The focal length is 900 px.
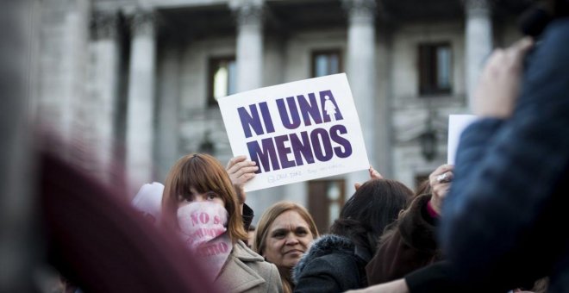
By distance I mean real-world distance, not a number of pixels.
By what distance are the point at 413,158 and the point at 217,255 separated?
24.7 m

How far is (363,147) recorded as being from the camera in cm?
570

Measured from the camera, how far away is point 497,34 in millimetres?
28656

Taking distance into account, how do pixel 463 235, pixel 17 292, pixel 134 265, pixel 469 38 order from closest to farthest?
pixel 17 292
pixel 134 265
pixel 463 235
pixel 469 38

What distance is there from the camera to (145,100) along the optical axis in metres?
29.1

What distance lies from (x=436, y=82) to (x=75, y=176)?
27781 mm

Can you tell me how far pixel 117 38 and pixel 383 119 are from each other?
9124 mm

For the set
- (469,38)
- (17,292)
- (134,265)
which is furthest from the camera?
(469,38)

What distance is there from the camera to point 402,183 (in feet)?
15.2

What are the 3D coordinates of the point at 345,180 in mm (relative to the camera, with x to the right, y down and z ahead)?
(1893, 1061, 28109)

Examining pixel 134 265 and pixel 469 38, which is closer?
pixel 134 265

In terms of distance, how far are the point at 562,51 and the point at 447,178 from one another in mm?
1690

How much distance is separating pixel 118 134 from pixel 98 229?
28933mm

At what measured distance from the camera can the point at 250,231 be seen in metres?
7.82

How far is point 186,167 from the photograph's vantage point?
166 inches

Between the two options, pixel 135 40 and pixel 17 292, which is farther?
pixel 135 40

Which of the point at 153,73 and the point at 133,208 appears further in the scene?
the point at 153,73

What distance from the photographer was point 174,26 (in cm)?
3062

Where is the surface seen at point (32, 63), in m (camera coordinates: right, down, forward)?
(-0.32, -0.11, 1.15)

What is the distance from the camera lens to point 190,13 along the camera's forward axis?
30203 mm

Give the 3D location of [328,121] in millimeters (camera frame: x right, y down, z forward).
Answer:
(279, -163, 5777)

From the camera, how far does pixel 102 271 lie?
58.3 inches

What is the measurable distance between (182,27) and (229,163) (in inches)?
1017
